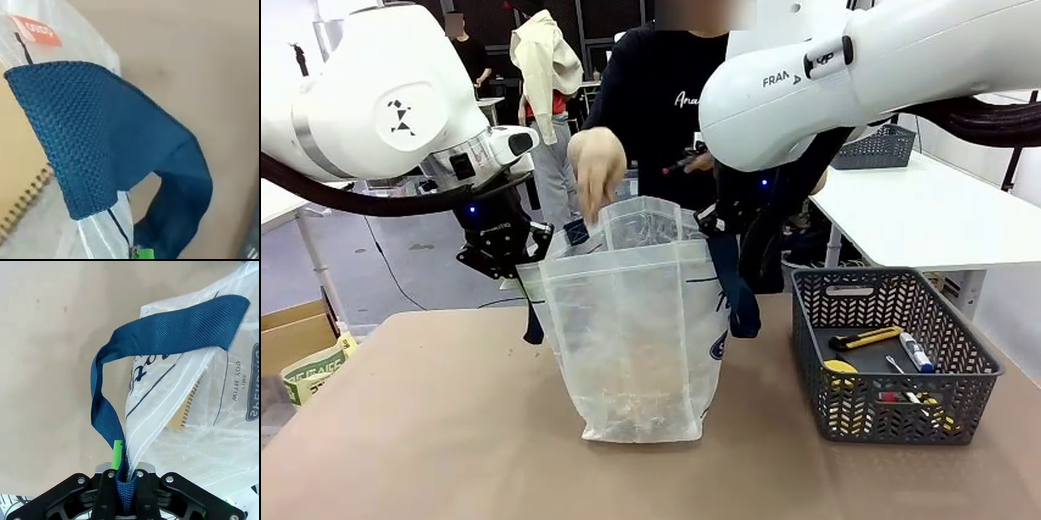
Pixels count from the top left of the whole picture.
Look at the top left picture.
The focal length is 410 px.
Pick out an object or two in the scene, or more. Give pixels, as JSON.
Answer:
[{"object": "strap", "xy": [106, 132]}]

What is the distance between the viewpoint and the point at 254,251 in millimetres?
348

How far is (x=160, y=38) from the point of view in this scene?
39.6cm

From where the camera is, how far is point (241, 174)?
392 mm

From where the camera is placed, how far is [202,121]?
0.394m

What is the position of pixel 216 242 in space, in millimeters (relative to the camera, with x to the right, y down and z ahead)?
(88, 110, 387)

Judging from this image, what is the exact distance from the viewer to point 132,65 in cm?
39.2

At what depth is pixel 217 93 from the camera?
0.396m

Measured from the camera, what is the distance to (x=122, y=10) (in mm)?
396

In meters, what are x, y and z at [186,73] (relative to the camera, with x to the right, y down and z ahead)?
(0.056, -0.056, 0.396)

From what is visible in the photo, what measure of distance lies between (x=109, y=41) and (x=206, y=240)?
0.218 m

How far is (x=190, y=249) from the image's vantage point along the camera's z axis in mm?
386
